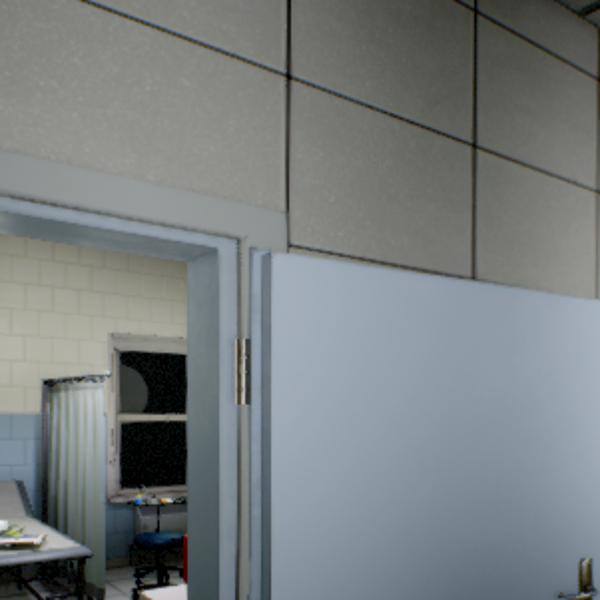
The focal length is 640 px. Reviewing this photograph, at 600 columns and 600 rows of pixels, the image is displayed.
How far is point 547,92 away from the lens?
2.77 metres

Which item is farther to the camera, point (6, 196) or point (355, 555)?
point (355, 555)

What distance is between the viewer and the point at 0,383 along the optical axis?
598cm

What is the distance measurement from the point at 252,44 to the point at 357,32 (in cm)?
42

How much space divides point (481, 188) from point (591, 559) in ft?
4.71

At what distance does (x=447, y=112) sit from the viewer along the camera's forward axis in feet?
7.88

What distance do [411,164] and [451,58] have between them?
458 mm

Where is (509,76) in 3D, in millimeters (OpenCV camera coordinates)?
(802, -818, 2636)

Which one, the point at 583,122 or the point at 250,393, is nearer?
the point at 250,393

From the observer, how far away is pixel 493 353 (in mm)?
2126

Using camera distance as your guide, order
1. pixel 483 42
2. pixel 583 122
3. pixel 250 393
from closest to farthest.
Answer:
pixel 250 393 < pixel 483 42 < pixel 583 122

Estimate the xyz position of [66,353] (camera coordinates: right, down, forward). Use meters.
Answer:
(-2.32, 0.58, 6.38)

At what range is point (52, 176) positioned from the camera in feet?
5.06

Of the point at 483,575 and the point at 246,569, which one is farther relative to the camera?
the point at 483,575

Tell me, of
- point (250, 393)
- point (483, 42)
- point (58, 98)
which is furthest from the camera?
point (483, 42)

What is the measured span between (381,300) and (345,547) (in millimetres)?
734

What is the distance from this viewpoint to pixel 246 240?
5.95ft

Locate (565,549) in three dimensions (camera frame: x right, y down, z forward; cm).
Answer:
(97, 91, 218)

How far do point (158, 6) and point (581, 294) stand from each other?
198 cm

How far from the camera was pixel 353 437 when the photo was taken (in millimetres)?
1803

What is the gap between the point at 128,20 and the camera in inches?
68.7

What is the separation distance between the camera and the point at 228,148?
6.09 ft

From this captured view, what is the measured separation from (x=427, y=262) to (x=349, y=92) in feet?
1.94
